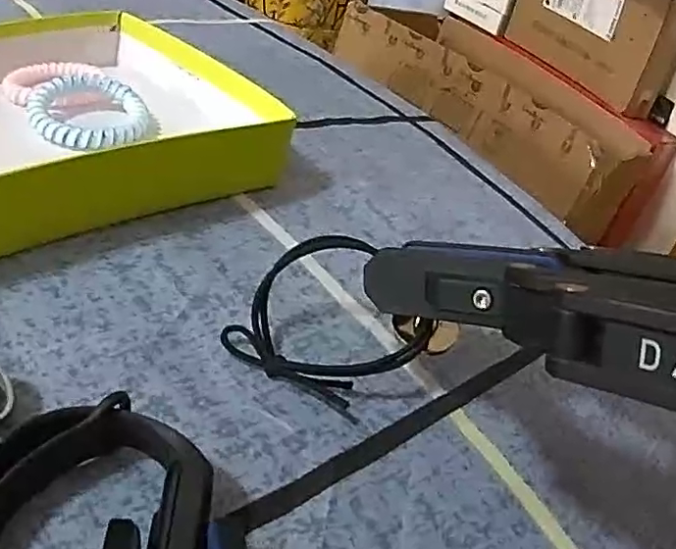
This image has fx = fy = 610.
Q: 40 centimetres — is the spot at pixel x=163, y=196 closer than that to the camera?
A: Yes.
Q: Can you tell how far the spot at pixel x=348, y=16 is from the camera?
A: About 80.2 centimetres.
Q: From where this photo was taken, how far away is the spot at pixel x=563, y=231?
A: About 32.3 centimetres.
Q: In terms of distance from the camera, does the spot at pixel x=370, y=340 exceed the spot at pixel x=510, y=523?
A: Yes.
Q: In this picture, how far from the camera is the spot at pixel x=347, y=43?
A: About 80.7 centimetres.
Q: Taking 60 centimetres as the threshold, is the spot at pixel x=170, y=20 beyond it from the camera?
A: No.
